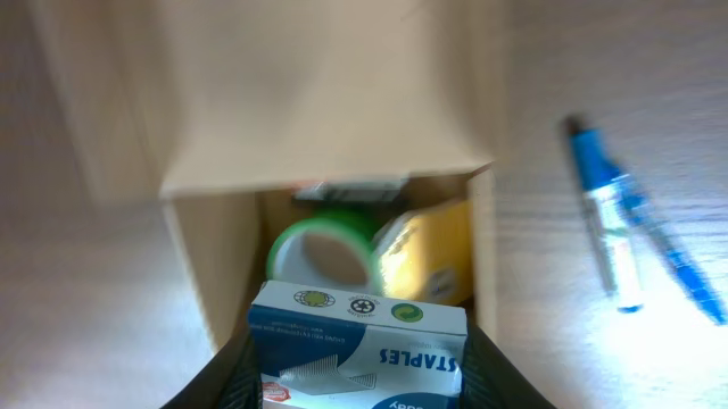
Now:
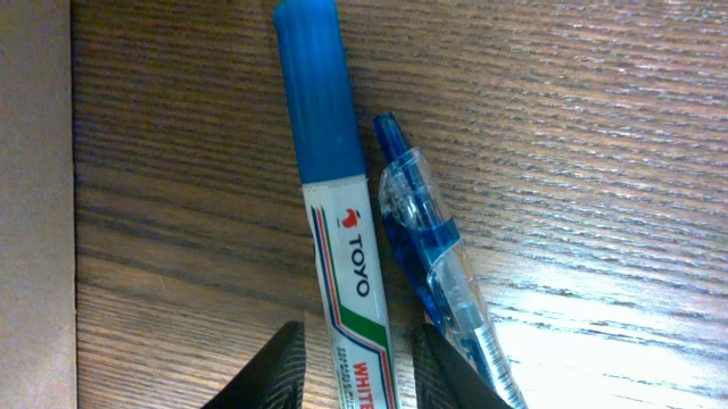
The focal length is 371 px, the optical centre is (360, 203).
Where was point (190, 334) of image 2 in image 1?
[534, 248]
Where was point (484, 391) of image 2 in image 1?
on the gripper
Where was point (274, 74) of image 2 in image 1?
[568, 148]
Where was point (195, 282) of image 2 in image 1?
[536, 228]
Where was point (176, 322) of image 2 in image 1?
[528, 245]
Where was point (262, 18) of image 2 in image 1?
[561, 129]
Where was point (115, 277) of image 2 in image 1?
[500, 232]
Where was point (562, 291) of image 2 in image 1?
[697, 206]
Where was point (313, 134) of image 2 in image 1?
[598, 172]
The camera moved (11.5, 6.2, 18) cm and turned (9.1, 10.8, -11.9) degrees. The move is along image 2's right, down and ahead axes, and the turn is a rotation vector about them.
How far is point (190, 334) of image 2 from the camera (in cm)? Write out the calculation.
Same point in image 1: (534, 248)
Lens distortion: small
Corrected for the turn = (534, 248) rotated by (-9.1, -10.8, 11.9) degrees = (442, 332)
Shift in x = 442 - 190 = 252 px
Pixels from centre = 442 - 360 = 82 px
Depth = (focal length * move right - pixels from centre * move ahead) / shift = (371 * 11.5 - 82 * 18) / 252 = (4266.5 - 1476) / 252 = 2790.5 / 252 = 11.1 cm
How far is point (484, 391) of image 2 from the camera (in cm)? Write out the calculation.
Same point in image 1: it moves with the camera, so can't triangulate
Depth by eye ~ 6.1 cm
